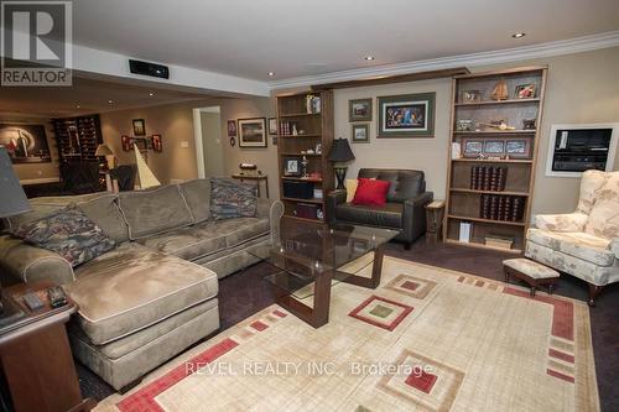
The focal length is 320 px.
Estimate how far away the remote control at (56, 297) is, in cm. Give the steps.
Edges: (58, 286), (58, 307)
Actual span across the line of sight ≈ 10.0 cm
Span in pixels = 307 − 286 = 21 px
Depth = focal length × actual span / span in pixels = 320 × 10.0 / 21 = 152.4 cm
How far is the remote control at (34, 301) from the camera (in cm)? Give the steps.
Edges: (27, 293), (38, 309)
Actual span across the line of sight ≈ 9.1 cm
Span in pixels = √((38 − 27)² + (309 − 293)²) = 19 px
Depth = focal length × actual span / span in pixels = 320 × 9.1 / 19 = 153.3 cm
